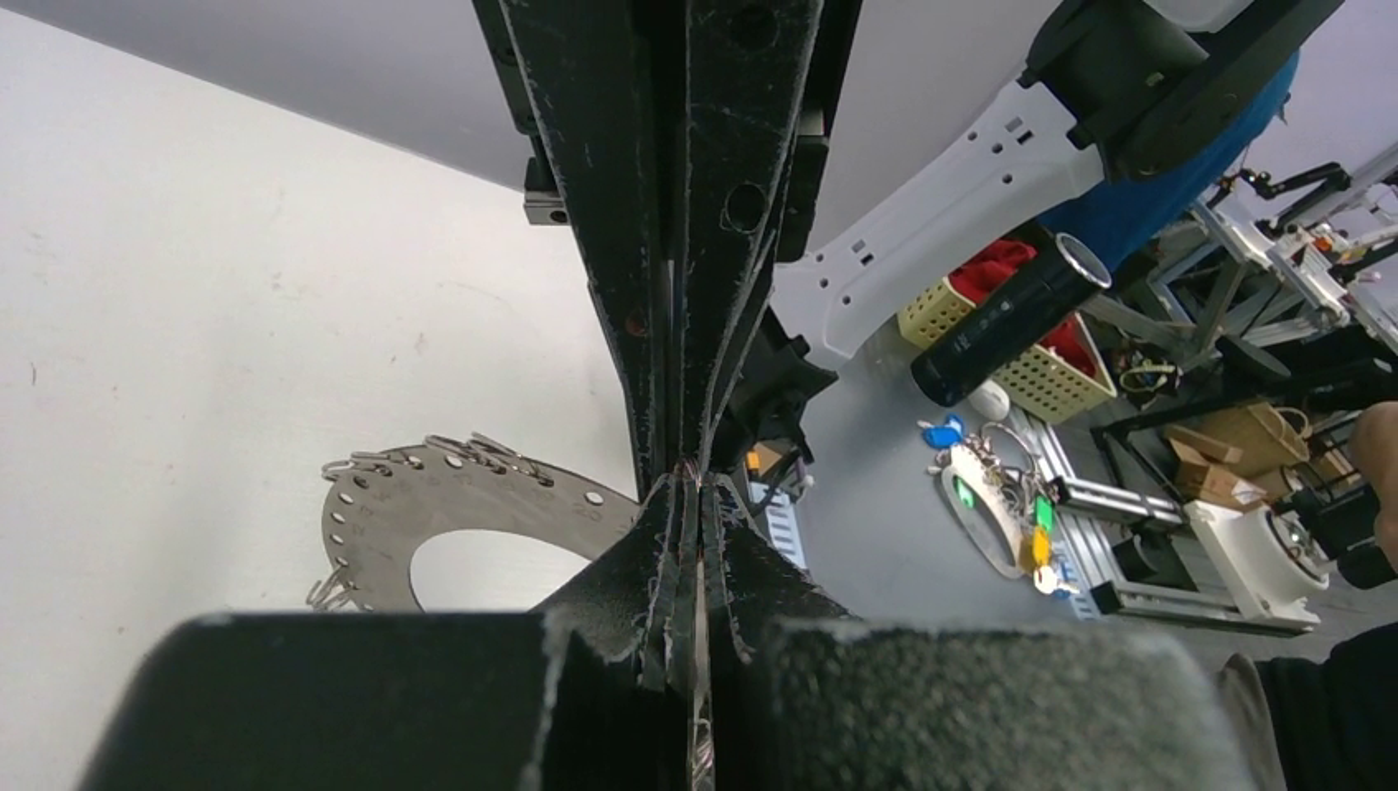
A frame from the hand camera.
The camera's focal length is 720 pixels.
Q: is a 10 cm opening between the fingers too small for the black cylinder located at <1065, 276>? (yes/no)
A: no
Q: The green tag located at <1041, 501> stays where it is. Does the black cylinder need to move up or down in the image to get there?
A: down
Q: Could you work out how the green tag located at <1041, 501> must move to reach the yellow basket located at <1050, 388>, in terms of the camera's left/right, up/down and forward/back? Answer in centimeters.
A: 5 cm right; 12 cm up; 9 cm forward
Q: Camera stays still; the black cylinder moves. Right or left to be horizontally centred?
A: left
